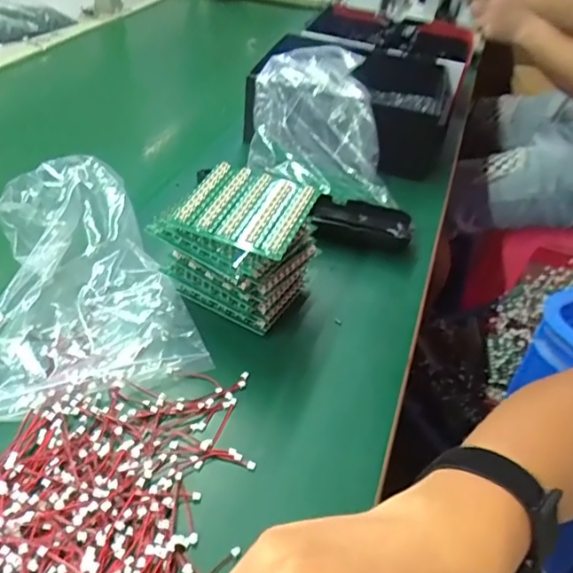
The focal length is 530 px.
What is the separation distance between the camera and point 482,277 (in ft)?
4.13

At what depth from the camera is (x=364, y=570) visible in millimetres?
192

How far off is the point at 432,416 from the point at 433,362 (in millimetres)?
91

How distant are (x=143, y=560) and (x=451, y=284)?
1.10m

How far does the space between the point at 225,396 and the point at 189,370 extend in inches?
1.47

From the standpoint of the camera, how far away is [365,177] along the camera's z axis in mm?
578

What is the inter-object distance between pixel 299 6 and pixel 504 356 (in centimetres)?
98.3

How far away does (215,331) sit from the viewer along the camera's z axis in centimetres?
42.5

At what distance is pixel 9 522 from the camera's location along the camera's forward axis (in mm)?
293

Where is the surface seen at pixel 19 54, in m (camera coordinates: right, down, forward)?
(-0.464, -0.404, 0.915)

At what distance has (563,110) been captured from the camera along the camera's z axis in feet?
3.89

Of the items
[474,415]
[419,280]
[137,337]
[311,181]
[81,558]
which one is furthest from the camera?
[474,415]

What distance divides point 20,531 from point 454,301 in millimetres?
1170

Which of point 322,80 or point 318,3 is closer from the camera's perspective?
point 322,80

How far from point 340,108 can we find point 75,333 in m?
0.38

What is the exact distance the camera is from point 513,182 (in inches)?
41.62

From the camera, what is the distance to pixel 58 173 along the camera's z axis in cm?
44.9

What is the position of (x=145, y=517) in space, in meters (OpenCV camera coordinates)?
(-0.082, 0.135, 0.308)

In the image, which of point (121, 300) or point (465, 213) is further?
point (465, 213)

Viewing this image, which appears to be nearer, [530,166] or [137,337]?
[137,337]

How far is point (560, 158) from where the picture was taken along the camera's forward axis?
1.06 meters

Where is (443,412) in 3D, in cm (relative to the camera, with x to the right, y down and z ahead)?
(25.4, 20.5, 85.2)

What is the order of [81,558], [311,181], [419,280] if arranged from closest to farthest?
[81,558]
[419,280]
[311,181]
